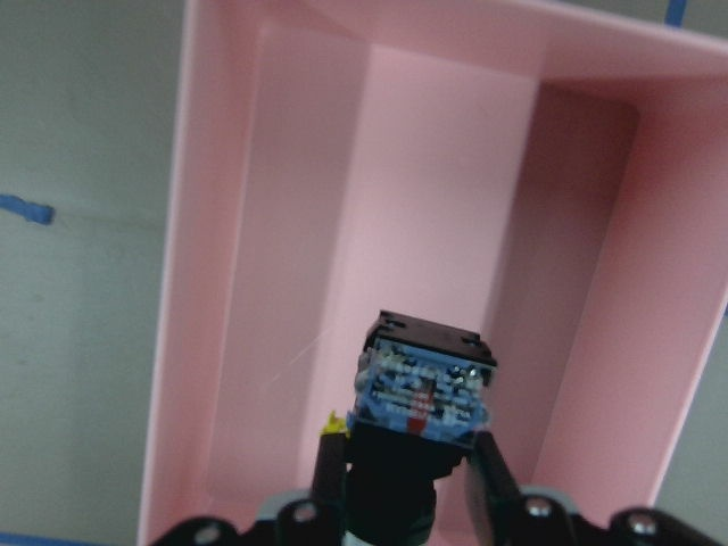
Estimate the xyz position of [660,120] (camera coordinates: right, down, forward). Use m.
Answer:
(0.157, -0.083, 0.281)

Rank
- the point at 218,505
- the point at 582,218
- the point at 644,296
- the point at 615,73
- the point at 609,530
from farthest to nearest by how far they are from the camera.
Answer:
the point at 218,505, the point at 582,218, the point at 644,296, the point at 615,73, the point at 609,530

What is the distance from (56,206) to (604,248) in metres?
0.32

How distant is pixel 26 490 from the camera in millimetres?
347

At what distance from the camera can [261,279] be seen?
0.31 meters

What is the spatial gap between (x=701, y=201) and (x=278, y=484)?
289mm

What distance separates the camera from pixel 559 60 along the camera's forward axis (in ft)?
0.83

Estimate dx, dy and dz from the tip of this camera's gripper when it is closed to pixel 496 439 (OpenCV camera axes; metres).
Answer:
(0.073, 0.049, 0.183)

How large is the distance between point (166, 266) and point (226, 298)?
0.339ft

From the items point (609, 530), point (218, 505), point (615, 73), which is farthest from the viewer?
point (218, 505)

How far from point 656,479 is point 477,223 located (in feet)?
0.52

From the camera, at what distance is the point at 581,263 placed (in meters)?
0.32

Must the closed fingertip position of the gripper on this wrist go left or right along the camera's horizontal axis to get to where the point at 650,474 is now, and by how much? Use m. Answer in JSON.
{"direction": "right", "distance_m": 0.122}

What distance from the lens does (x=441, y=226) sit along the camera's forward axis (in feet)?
1.02

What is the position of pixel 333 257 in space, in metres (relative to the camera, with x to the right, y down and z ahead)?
(-0.019, -0.010, 0.311)

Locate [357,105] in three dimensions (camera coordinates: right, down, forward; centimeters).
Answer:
(-0.4, -9.4, 29.1)

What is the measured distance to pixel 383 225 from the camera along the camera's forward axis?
1.010 ft

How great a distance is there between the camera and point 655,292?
0.27 meters

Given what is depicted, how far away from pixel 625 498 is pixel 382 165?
21.5cm

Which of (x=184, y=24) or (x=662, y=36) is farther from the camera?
(x=184, y=24)

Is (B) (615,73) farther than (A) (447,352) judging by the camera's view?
Yes

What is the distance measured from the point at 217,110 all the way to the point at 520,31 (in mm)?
134

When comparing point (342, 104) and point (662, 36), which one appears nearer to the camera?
point (662, 36)

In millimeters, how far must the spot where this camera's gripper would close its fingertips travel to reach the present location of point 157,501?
152

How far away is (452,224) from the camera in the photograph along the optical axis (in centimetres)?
31.0

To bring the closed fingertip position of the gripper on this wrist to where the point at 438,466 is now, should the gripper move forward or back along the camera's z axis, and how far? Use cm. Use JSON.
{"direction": "back", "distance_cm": 2.0}

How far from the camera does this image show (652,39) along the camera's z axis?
7.93 inches
